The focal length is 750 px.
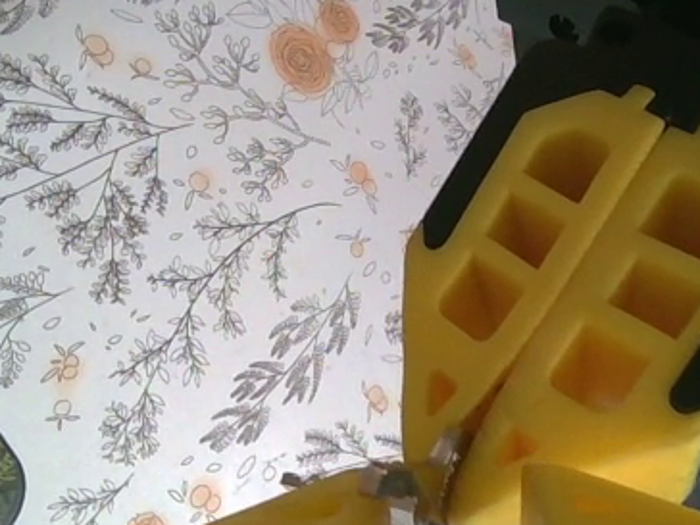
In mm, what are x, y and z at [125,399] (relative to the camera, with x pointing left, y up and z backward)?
(84, -51, -299)

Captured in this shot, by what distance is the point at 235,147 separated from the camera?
1.162 feet

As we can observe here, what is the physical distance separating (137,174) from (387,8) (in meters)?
0.20

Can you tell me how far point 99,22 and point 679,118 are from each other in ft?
0.92

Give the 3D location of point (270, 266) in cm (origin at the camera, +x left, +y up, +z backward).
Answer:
(3.6, -0.1, -35.2)

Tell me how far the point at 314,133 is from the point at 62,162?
0.418ft

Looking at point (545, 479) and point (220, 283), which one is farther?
point (220, 283)

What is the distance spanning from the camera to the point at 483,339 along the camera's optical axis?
0.12 m

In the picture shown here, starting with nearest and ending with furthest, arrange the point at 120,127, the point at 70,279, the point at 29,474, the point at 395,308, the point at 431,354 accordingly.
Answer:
the point at 431,354, the point at 29,474, the point at 70,279, the point at 120,127, the point at 395,308

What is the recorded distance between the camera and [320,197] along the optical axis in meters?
0.38

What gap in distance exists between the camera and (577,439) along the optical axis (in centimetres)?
9.7

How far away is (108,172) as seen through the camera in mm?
313

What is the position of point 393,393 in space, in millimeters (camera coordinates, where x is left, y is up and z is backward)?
(-22, -66, -382)

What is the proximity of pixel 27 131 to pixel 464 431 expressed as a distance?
0.25m

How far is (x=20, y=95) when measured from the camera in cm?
29.7

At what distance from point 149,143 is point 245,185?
47mm

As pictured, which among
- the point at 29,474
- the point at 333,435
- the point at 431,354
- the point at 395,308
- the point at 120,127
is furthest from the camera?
the point at 395,308

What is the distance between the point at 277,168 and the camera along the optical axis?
367 millimetres

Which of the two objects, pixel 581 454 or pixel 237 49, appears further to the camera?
pixel 237 49

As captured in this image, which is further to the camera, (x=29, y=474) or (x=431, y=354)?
(x=29, y=474)

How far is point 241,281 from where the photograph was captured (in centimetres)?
34.1

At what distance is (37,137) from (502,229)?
237 mm

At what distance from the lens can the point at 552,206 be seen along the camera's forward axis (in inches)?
4.20
